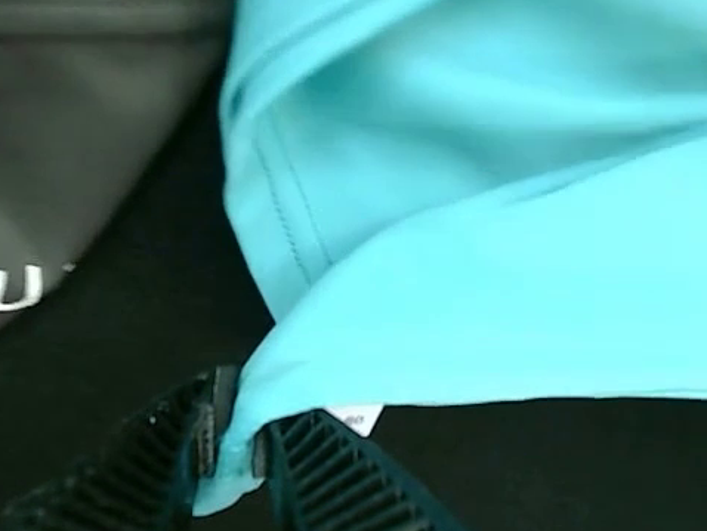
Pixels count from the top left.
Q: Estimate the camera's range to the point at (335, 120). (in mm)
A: 135 mm
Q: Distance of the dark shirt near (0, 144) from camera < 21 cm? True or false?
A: true
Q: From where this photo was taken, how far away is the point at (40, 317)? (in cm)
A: 15.2 cm
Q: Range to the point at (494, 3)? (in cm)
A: 13.0 cm
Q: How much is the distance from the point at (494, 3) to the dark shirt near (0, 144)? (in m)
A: 0.095 m
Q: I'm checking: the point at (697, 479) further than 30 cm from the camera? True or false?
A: false
